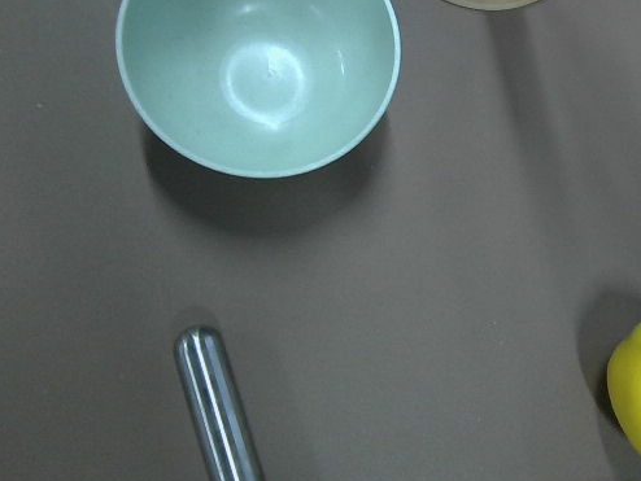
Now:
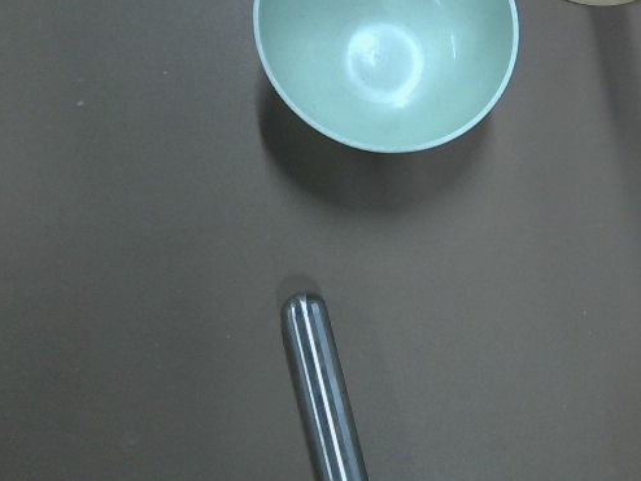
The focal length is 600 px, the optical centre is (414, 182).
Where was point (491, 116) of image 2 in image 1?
[383, 129]
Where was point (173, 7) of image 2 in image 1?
[44, 36]
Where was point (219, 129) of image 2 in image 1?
[101, 161]
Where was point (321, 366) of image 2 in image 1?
[218, 402]
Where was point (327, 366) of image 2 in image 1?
[225, 401]
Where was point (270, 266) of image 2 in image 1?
[162, 301]
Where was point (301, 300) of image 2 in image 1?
[194, 334]
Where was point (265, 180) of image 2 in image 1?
[153, 212]
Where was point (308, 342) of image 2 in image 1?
[203, 379]
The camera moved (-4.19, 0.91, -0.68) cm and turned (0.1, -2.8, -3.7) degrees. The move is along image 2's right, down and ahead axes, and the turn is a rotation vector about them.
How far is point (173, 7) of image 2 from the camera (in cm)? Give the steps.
Same point in image 1: (44, 36)
Lens distortion: small
Without the rotation = (44, 36) rotated by (-0.1, 2.8, 3.7) degrees = (93, 19)
Disparity in x = 93 - 173 = -80 px
Pixels from centre = 93 - 414 = -321 px
Depth = (focal length * move right - pixels from centre * move ahead) / disparity = (600 * (-4.19) - (-321) * (-0.68)) / (-80) = (-2514 - 218.28) / (-80) = -2732.28 / (-80) = 34.2 cm
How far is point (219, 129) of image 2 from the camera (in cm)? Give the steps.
Same point in image 1: (101, 161)
Lens distortion: small
Without the rotation = (101, 161) rotated by (-0.1, 2.8, 3.7) degrees = (139, 144)
Disparity in x = 139 - 219 = -80 px
Pixels from centre = 139 - 414 = -275 px
Depth = (focal length * move right - pixels from centre * move ahead) / disparity = (600 * (-4.19) - (-275) * (-0.68)) / (-80) = (-2514 - 187) / (-80) = -2701 / (-80) = 33.8 cm
